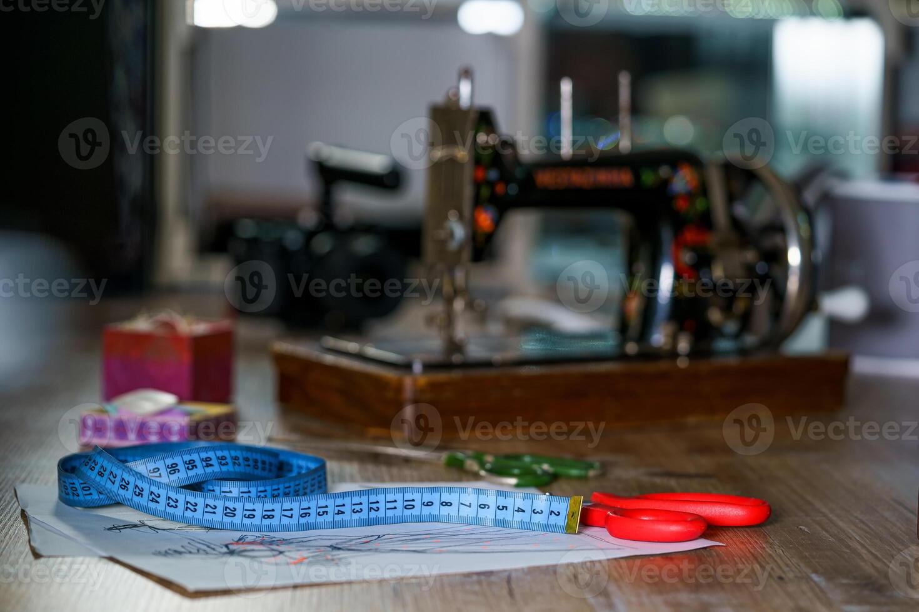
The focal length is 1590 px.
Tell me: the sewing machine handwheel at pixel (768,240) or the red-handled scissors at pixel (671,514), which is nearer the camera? the red-handled scissors
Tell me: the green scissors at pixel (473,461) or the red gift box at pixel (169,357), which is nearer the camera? the green scissors
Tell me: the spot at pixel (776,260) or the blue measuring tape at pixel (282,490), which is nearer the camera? the blue measuring tape at pixel (282,490)
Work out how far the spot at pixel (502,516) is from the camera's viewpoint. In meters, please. 0.907m
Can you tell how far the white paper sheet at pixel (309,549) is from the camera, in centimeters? 85.9cm
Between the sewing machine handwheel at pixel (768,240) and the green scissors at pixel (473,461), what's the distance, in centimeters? 41.4cm
